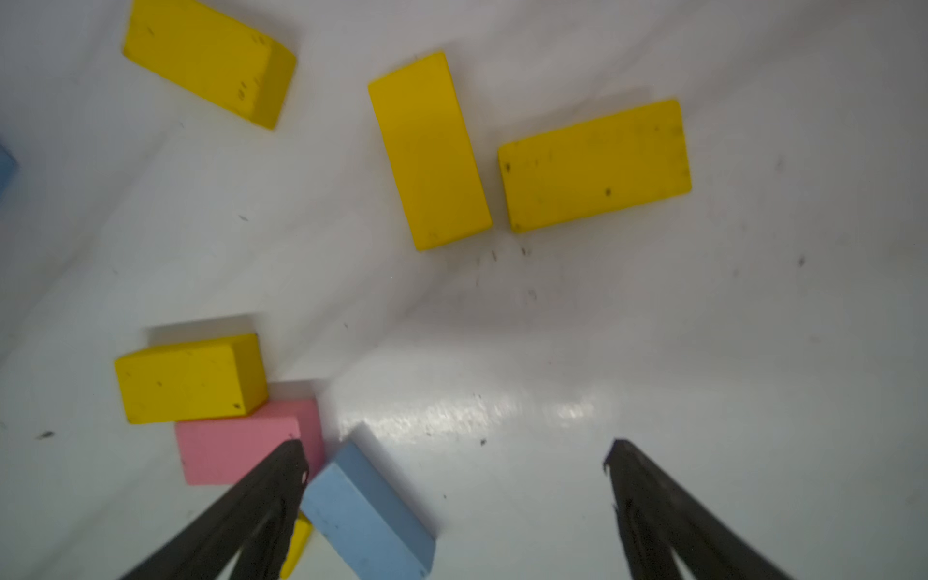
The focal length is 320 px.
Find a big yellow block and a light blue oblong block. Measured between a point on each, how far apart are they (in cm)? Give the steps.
Big yellow block: pixel (188, 381), depth ≈ 14.2 cm
Light blue oblong block: pixel (353, 506), depth ≈ 14.0 cm
Offset across the image ≈ 8.8 cm
Depth offset = 14.2 − 14.0 = 0.2 cm
Distance = √(offset across the image² + depth offset²) = √(8.8² + 0.2²) = 8.8 cm
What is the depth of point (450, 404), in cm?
14.6
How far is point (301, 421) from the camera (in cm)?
14.1
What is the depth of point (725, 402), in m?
0.13
